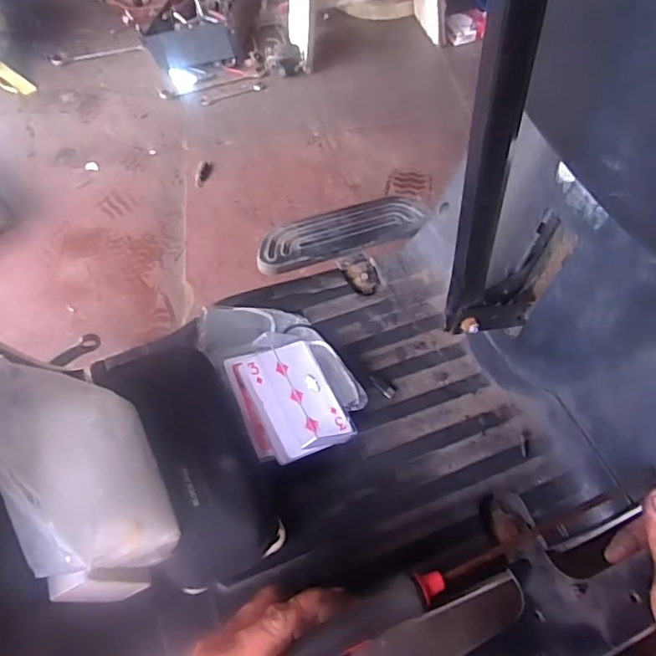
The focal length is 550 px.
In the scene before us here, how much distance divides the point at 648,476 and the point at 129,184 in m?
0.998

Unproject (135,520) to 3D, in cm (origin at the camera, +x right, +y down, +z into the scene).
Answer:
(-10.9, 10.9, 31.3)

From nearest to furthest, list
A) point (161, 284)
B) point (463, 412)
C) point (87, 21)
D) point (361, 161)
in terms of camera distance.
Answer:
1. point (463, 412)
2. point (161, 284)
3. point (361, 161)
4. point (87, 21)

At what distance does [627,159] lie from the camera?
0.254m

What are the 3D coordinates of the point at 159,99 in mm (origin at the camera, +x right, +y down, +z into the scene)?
(-374, -506, 1225)

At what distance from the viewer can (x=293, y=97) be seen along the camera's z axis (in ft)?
3.962

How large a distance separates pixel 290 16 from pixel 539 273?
1.142m

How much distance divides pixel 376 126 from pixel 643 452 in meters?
0.888

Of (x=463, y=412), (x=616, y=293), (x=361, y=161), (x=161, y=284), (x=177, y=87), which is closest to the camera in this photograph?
(x=616, y=293)

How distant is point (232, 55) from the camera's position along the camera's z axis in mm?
1267

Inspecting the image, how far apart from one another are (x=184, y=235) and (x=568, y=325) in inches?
29.47

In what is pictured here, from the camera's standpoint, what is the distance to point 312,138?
1.124 meters

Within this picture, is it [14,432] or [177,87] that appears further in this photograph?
[177,87]

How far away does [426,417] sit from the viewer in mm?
464

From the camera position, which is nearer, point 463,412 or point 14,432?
point 14,432

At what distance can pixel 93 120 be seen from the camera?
1206 millimetres

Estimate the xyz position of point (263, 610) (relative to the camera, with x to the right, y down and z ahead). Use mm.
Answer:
(-36, 161, 315)

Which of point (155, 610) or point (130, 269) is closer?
point (155, 610)

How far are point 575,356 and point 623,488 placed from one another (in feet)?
0.329

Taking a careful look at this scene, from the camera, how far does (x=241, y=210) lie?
102.4 centimetres

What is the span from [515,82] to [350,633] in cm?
30.2

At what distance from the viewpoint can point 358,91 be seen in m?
1.183

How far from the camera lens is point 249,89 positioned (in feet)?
4.059
